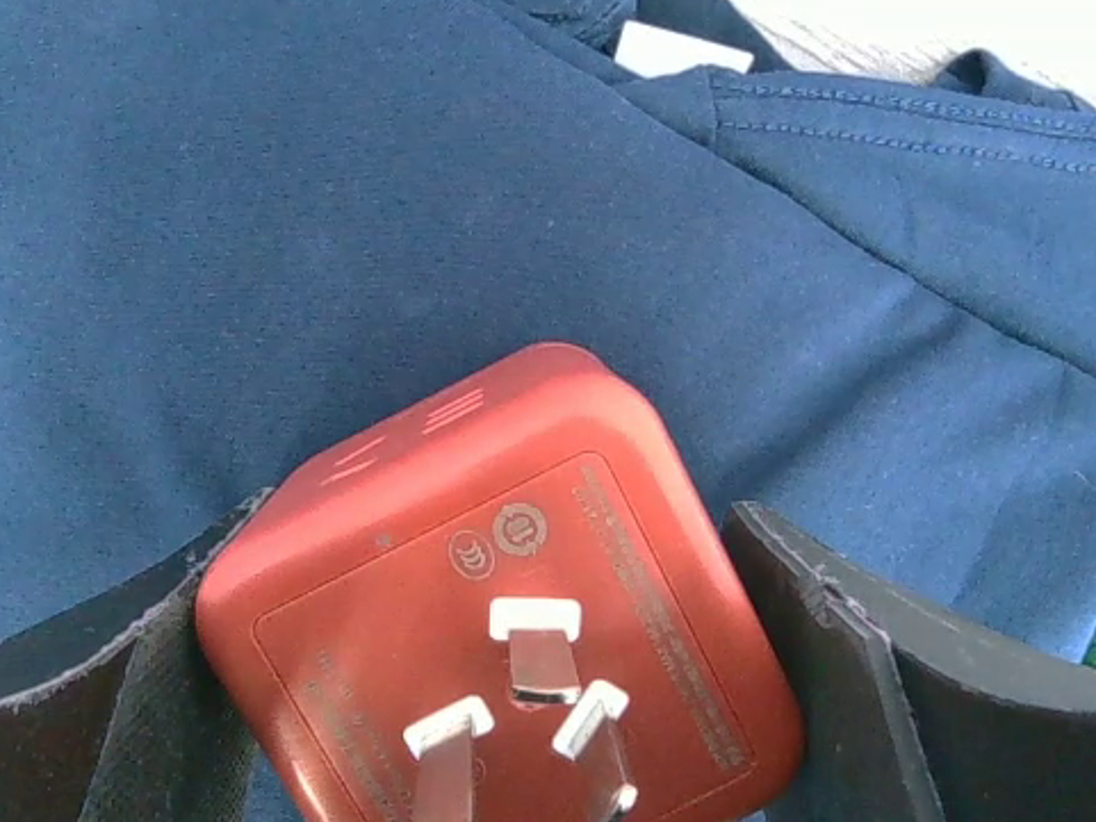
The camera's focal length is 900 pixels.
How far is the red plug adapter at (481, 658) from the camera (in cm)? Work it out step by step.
Physical span ~ 5.4 cm
Edge pixels: (274, 762), (718, 540)
Span in pixels = sqrt((718 - 274)**2 + (762 - 540)**2) = 496 px
Depth = focal length * physical span / span in pixels = 900 * 5.4 / 496 = 9.8 cm
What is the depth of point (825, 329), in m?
0.169
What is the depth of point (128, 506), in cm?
16.1
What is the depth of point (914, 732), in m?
0.079
